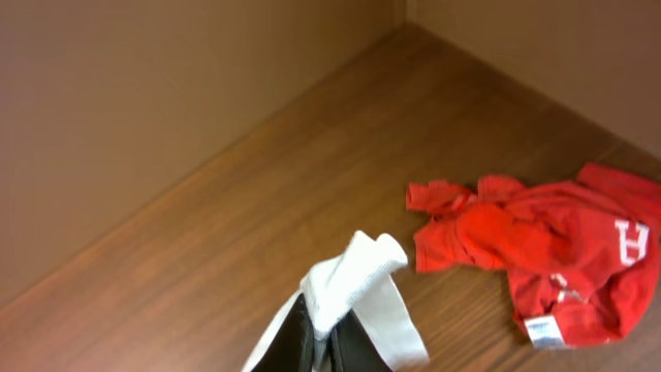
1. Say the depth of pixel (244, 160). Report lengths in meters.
0.734 m or so.
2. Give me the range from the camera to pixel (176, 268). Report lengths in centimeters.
64.6 cm.
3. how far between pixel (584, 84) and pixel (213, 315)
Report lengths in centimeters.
Estimated: 72.4 cm.
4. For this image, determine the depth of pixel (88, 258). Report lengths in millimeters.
It's about 725 mm away.
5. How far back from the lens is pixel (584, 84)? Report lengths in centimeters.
Depth: 53.5 cm.
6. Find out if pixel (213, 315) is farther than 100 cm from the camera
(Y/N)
N
